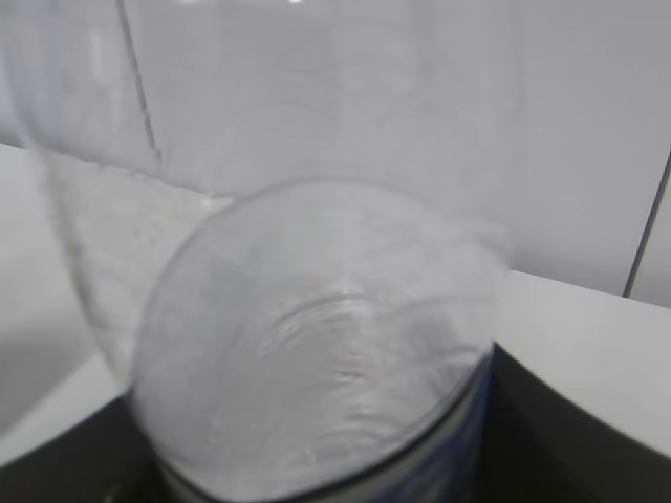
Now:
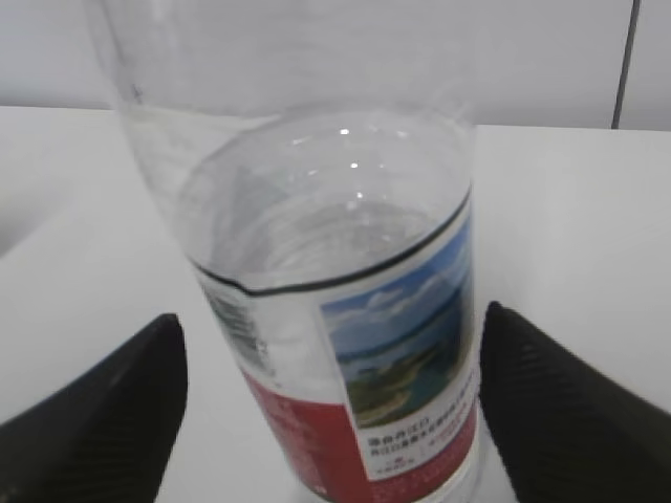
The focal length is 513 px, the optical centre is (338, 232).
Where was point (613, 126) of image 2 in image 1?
[625, 294]
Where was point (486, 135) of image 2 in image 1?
[501, 281]
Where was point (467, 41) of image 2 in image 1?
[492, 190]
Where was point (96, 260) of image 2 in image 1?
[98, 357]
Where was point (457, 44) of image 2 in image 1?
[483, 191]
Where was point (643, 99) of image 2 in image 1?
[657, 274]
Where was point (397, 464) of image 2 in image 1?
out of view
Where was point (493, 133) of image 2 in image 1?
[507, 280]
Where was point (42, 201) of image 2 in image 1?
[52, 275]
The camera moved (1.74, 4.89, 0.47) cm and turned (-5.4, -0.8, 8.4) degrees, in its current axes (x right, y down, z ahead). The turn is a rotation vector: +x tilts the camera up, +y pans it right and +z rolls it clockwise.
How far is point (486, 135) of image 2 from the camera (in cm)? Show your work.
Same point in image 1: (501, 281)
Lens distortion: small
Without the rotation = (501, 281) rotated by (5.4, 0.8, -8.4) degrees = (510, 208)
Disparity in y = 208 − 135 = 73 px
Pixels from centre = 208 − 232 = -24 px
Depth = (focal length × move down − pixels from centre × move ahead) ÷ disparity = (513 × 4.89 − (-24) × 0.47) ÷ 73 = (2508.57 − (-11.28)) ÷ 73 = 2519.85 ÷ 73 = 34.5 cm
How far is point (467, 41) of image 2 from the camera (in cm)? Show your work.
Same point in image 1: (492, 190)
Lens distortion: small
Without the rotation = (492, 190) rotated by (5.4, 0.8, -8.4) degrees = (491, 118)
Disparity in y = 118 − 41 = 77 px
Pixels from centre = 118 − 232 = -114 px
Depth = (focal length × move down − pixels from centre × move ahead) ÷ disparity = (513 × 4.89 − (-114) × 0.47) ÷ 77 = (2508.57 − (-53.58)) ÷ 77 = 2562.15 ÷ 77 = 33.3 cm
